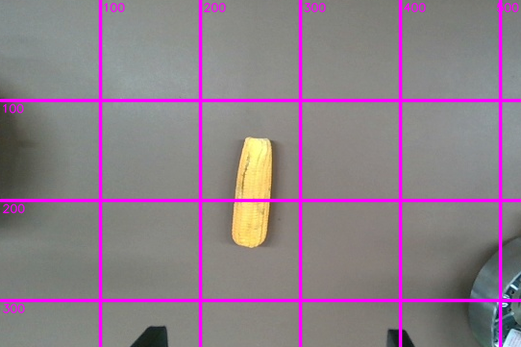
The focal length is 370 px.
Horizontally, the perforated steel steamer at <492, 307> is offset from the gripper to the right.
